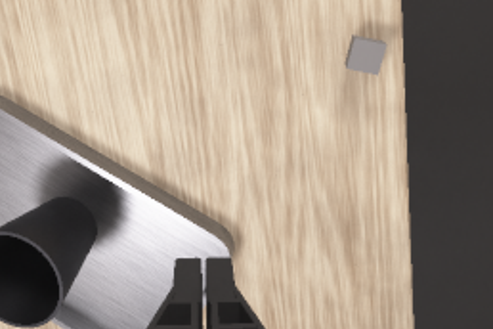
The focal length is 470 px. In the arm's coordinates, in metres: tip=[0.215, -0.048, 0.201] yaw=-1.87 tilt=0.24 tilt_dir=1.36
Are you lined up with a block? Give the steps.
Block: pixel (365, 54)
Where the gripper would land: (271, 92)
Gap right in the picture ≈ 0.068 m
Gap up in the picture ≈ 0.035 m
Picture right, in the arm's axes = (cos(yaw), sin(yaw)) = (cos(-1.87), sin(-1.87)) = (-0.295, -0.956)
Picture up, in the arm's axes = (-sin(yaw), cos(yaw)) = (0.956, -0.295)
Move = gap right × picture right + gap up × picture up = 0.068 × (-0.295, -0.956) + 0.035 × (0.956, -0.295) = (0.013, -0.075) m
Target = tip + move = (0.215, -0.048) + (0.013, -0.075) = (0.228, -0.123) m
Distance to move = √(0.013² + (-0.075)²) = 0.076 m
Lined up (within 0.02 m)? 0.076 ≥ 0.02, so no
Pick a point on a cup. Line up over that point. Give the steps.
Cup: pixel (23, 270)
Where the gripper would land: (271, 92)
Gap right in the picture ≈ -0.216 m
Gap up in the picture ≈ -0.162 m
Picture right, in the arm's axes = (cos(yaw), sin(yaw)) = (cos(-1.87), sin(-1.87)) = (-0.295, -0.956)
Picture up, in the arm's axes = (-sin(yaw), cos(yaw)) = (0.956, -0.295)
Move = gap right × picture right + gap up × picture up = -0.216 × (-0.295, -0.956) + (-0.162) × (0.956, -0.295) = (-0.091, 0.254) m
Target = tip + move = (0.215, -0.048) + (-0.091, 0.254) = (0.124, 0.206) m
Distance to move = √((-0.091)² + 0.254²) = 0.270 m
Already lined up (within 0.02 m)? 0.270 ≥ 0.02, so no
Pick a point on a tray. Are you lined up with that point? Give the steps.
Tray: pixel (33, 175)
Where the gripper would land: (271, 92)
Gap right in the picture ≈ -0.224 m
Gap up in the picture ≈ -0.087 m
Picture right, in the arm's axes = (cos(yaw), sin(yaw)) = (cos(-1.87), sin(-1.87)) = (-0.295, -0.956)
Picture up, in the arm's axes = (-sin(yaw), cos(yaw)) = (0.956, -0.295)
Move = gap right × picture right + gap up × picture up = -0.224 × (-0.295, -0.956) + (-0.087) × (0.956, -0.295) = (-0.017, 0.240) m
Target = tip + move = (0.215, -0.048) + (-0.017, 0.240) = (0.198, 0.192) m
Distance to move = √((-0.017)² + 0.240²) = 0.241 m
Lined up (within 0.02 m)? 0.241 ≥ 0.02, so no
